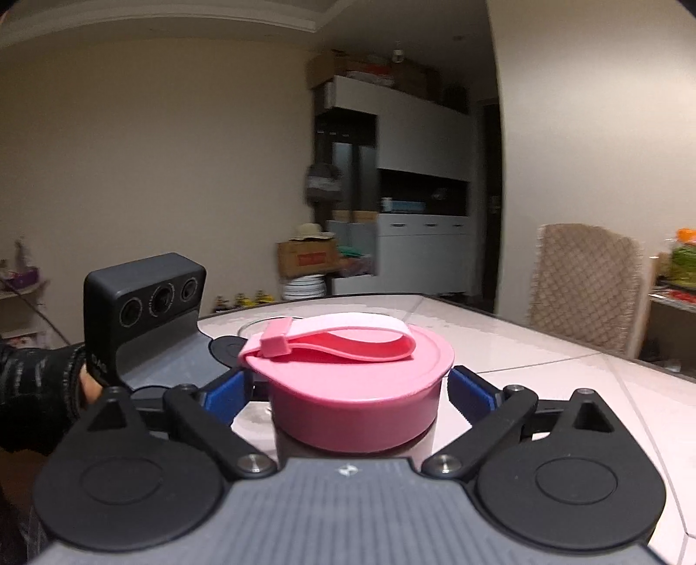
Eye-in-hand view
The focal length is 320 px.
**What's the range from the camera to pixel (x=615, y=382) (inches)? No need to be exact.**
13 inches

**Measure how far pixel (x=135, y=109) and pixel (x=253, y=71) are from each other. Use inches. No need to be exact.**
37 inches

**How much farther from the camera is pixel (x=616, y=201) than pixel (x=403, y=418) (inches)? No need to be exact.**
28 inches

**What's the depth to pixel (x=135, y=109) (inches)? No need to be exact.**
61 inches

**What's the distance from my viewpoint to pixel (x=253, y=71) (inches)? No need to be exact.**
78 inches

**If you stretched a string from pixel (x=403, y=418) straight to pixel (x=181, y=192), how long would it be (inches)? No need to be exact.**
89 inches

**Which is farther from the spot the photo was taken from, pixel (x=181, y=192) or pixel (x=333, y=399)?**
pixel (x=181, y=192)

